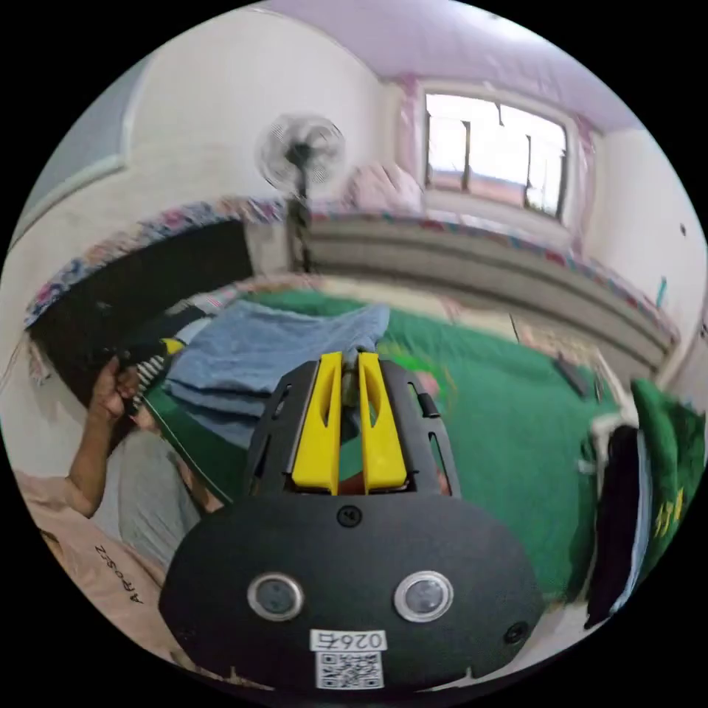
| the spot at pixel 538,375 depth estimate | 0.554 m. |
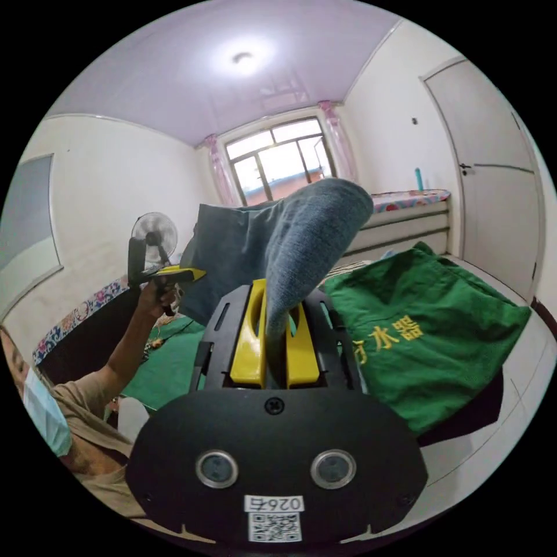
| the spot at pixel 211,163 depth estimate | 3.199 m. |
